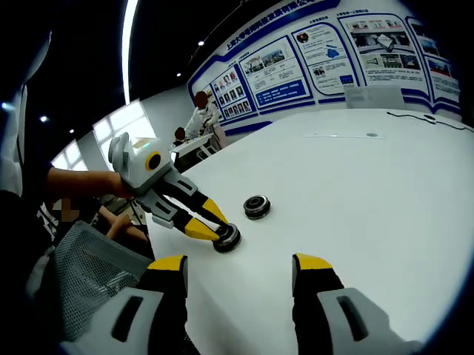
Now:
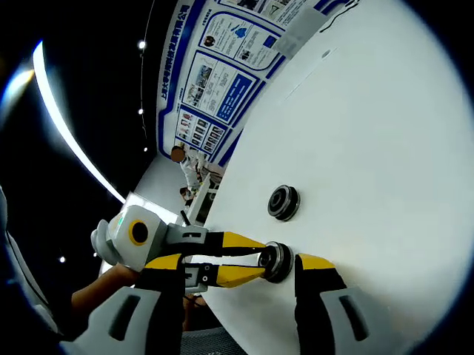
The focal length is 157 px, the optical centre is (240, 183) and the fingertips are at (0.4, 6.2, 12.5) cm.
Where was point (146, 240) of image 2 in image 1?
[153, 169]
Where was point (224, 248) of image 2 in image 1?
[202, 208]
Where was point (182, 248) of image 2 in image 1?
[172, 189]
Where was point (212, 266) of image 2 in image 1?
[188, 215]
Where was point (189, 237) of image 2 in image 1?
[182, 185]
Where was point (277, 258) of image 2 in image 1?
[231, 236]
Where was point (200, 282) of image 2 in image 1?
[173, 220]
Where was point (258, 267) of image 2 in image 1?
[215, 233]
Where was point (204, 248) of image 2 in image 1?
[187, 198]
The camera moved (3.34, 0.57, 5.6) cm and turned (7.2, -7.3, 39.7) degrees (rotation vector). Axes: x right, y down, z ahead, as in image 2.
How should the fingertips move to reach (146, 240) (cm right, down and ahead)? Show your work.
In image 1: (153, 169)
Lens distortion: too large to triangulate
Estimated depth: about 13.9 cm
Right of the camera: about -10.1 cm
Down from the camera: about 6.2 cm
Offset = (right, down, depth) - fingertips = (-10.1, 6.2, 13.9) - (0.4, 6.2, 12.5) = (-10.5, 0.0, 1.4) cm
If I closed now, would that point be between the fingertips? no
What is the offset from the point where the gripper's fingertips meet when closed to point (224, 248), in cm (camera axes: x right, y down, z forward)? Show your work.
In image 1: (202, 208)
Lens distortion: small
With the camera's turn undone = (202, 208) rotated by (-7.2, 7.3, -39.7) degrees = (252, 239)
Shift in x = 252 - 224 = 28 px
Pixels from centre = 252 - 240 = 12 px
Depth = (focal length * move right - pixels from centre * move ahead) / shift = (157 * 3.34 - 12 * 5.6) / 28 = (524.38 - 67.2) / 28 = 457.18 / 28 = 16.3 cm
Right of the camera: about -1.7 cm
Down from the camera: about 7.3 cm
Offset = (right, down, depth) - fingertips = (-1.7, 7.3, 16.3) - (0.4, 6.2, 12.5) = (-2.1, 1.1, 3.8) cm
If I closed now, would that point be between the fingertips? no
